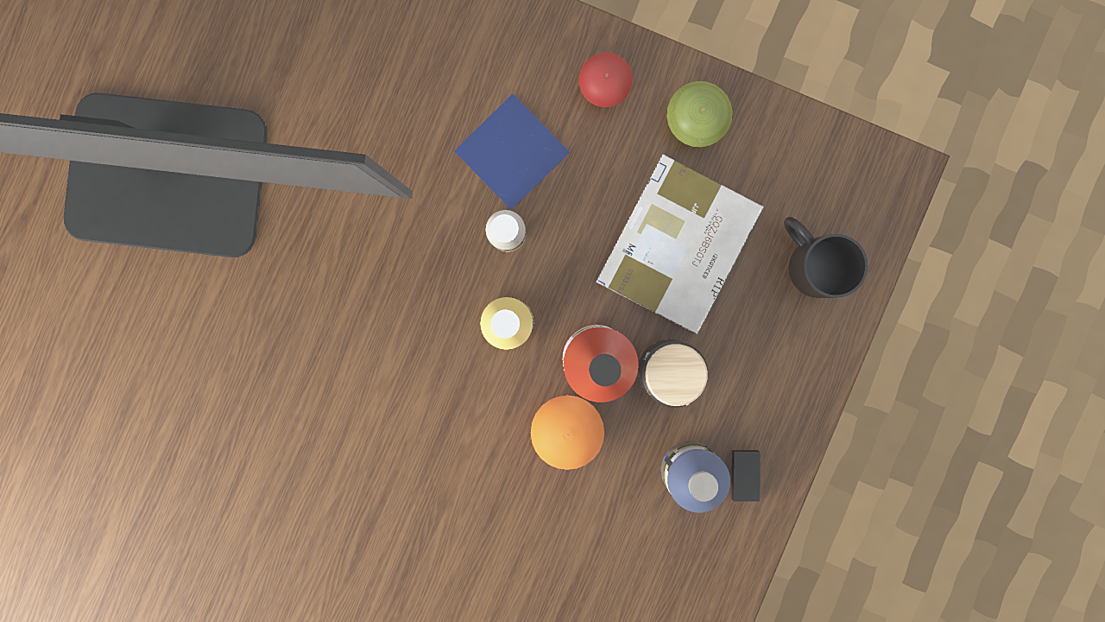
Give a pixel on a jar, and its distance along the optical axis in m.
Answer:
(672, 372), 1.501 m

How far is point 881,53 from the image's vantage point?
2329 millimetres

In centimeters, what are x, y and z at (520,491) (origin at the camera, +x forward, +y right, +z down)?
(160.9, -3.6, 20.7)

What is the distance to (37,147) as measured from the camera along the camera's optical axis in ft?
4.284

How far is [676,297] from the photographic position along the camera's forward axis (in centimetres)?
158.1

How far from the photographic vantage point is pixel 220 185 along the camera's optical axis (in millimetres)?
1597

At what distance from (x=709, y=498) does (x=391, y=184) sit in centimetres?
47.7

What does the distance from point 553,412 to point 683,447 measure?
15.2 cm

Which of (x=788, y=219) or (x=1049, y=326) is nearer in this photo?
(x=788, y=219)

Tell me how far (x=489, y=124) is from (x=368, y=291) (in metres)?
0.236

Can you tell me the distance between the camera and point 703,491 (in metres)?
1.460

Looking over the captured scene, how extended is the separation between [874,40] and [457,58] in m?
0.983

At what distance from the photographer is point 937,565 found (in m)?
2.336

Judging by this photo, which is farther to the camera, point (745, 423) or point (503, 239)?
point (745, 423)

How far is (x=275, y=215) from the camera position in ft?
5.272

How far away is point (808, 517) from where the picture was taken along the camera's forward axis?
2335mm

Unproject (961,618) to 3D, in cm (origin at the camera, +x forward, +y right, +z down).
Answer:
(233.6, 68.3, 51.3)
